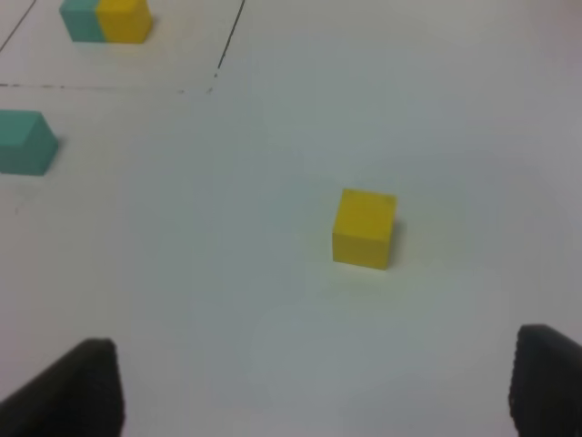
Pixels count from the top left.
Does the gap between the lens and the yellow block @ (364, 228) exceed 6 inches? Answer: yes
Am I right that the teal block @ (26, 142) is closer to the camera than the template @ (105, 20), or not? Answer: yes
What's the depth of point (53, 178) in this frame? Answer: About 18.9 inches.
